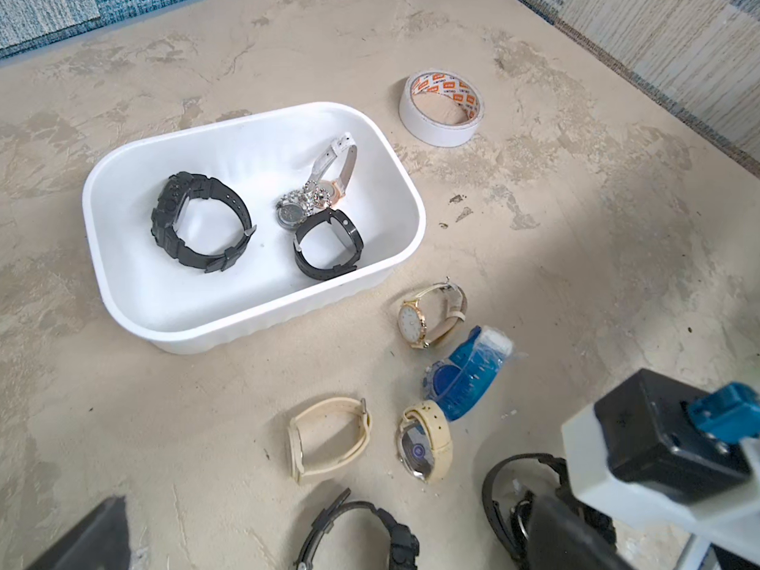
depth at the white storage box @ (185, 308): 13.0 inches
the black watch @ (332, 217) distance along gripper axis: 11.0 inches
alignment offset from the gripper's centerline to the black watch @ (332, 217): 0.1 inches to the right, then 1.1 inches down
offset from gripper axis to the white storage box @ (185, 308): 4.6 inches to the left, then 3.1 inches down
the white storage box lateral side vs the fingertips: Left
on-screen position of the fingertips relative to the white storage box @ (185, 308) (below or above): Below
